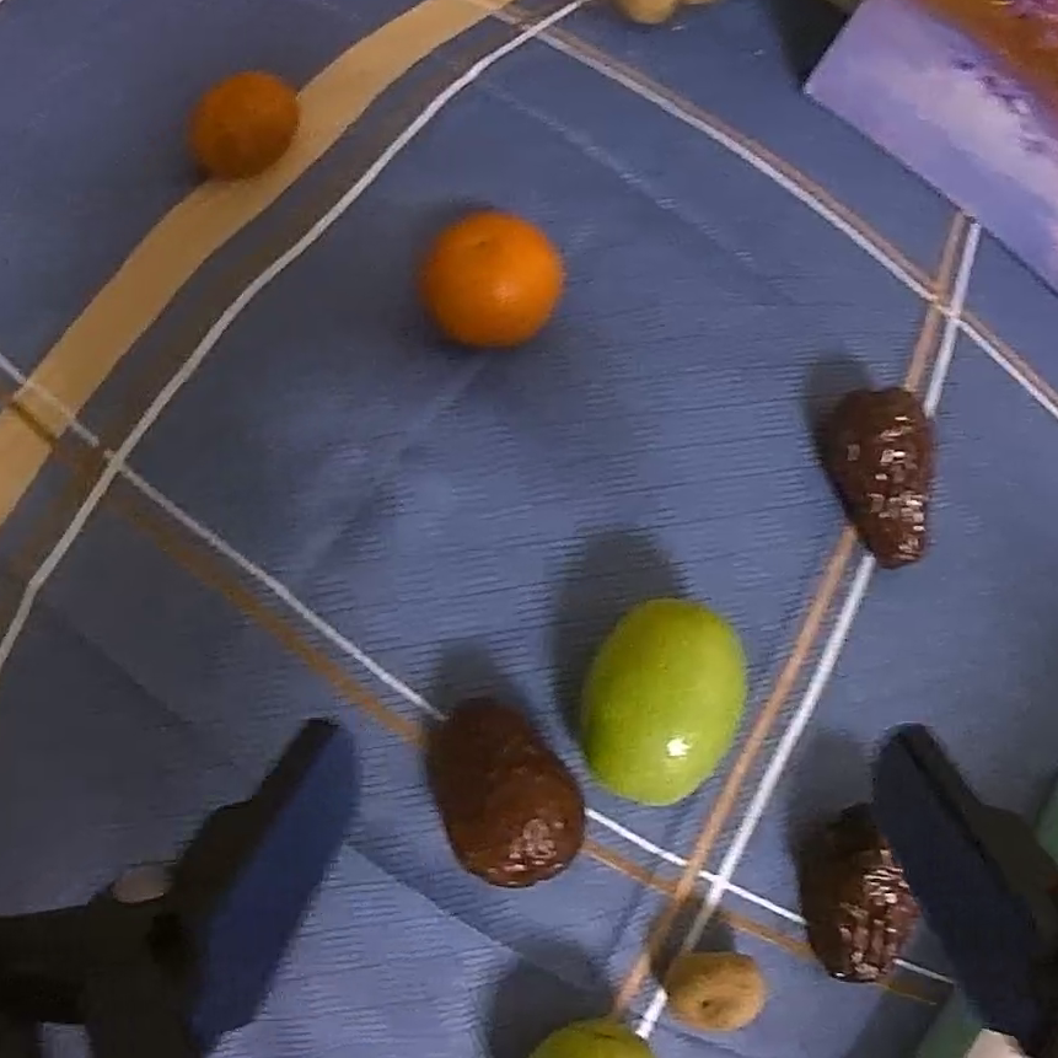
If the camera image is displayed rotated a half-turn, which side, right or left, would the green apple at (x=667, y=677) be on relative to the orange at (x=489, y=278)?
left
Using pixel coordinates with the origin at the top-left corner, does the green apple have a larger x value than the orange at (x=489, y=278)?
yes
